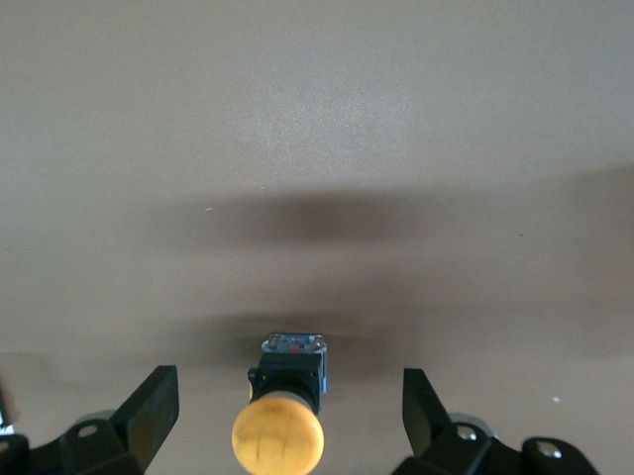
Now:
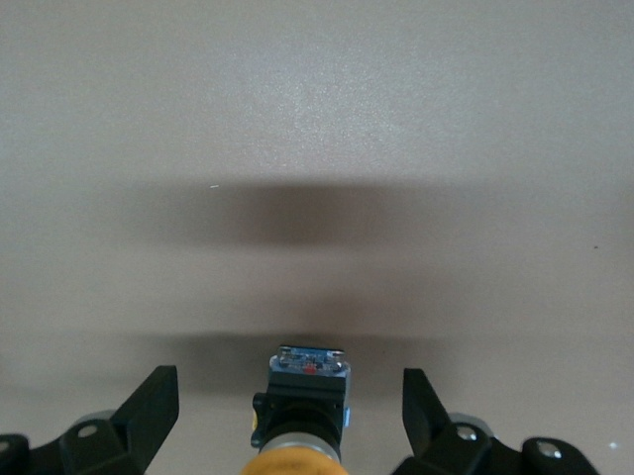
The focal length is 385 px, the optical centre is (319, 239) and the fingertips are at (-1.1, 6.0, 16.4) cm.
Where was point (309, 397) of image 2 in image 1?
[292, 369]
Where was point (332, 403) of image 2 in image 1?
[310, 372]
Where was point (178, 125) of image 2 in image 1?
[186, 151]
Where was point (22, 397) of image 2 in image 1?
[68, 390]
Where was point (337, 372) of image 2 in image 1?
[316, 350]
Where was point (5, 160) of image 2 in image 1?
[38, 190]
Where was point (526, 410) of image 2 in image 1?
[481, 373]
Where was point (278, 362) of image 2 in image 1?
[269, 346]
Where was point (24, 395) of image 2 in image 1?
[69, 388]
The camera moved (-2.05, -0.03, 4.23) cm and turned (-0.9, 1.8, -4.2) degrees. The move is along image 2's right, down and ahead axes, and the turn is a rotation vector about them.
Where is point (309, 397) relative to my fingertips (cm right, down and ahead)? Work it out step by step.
Match in image 1: (292, 369)
Lens distortion: small
Corrected for the turn = (292, 369) rotated by (0.9, -1.8, 4.2) degrees = (271, 360)
Disparity in x = 271 − 309 = -38 px
Pixels from centre = 271 − 319 = -48 px
Depth = (focal length × move right − pixels from centre × move ahead) ÷ disparity = (385 × (-2.05) − (-48) × 4.23) ÷ (-38) = (-789.25 − (-203.04)) ÷ (-38) = -586.21 ÷ (-38) = 15.4 cm
Right of the camera = (x − centre x) × depth ÷ focal length = (309 − 319) × 15.4 ÷ 385 = -0.4 cm
Down from the camera = (y − centre y) × depth ÷ focal length = (397 − 239) × 15.4 ÷ 385 = 6.3 cm
From the fingertips = (right, down, depth) − fingertips = (-0.4, 6.3, 15.4) − (-1.1, 6.0, 16.4) = (0.7, 0.3, -1.0) cm
Between the fingers? yes
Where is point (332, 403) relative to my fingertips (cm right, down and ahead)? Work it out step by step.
Match in image 1: (310, 372)
Lens distortion: small
Corrected for the turn = (310, 372) rotated by (0.9, -1.8, 4.2) degrees = (289, 364)
Disparity in x = 289 − 332 = -43 px
Pixels from centre = 289 − 319 = -30 px
Depth = (focal length × move right − pixels from centre × move ahead) ÷ disparity = (385 × (-2.05) − (-30) × 4.23) ÷ (-43) = (-789.25 − (-126.9)) ÷ (-43) = -662.35 ÷ (-43) = 15.4 cm
Right of the camera = (x − centre x) × depth ÷ focal length = (332 − 319) × 15.4 ÷ 385 = 0.5 cm
Down from the camera = (y − centre y) × depth ÷ focal length = (403 − 239) × 15.4 ÷ 385 = 6.6 cm
From the fingertips = (right, down, depth) − fingertips = (0.5, 6.6, 15.4) − (-1.1, 6.0, 16.4) = (1.6, 0.6, -1.0) cm
Between the fingers? yes
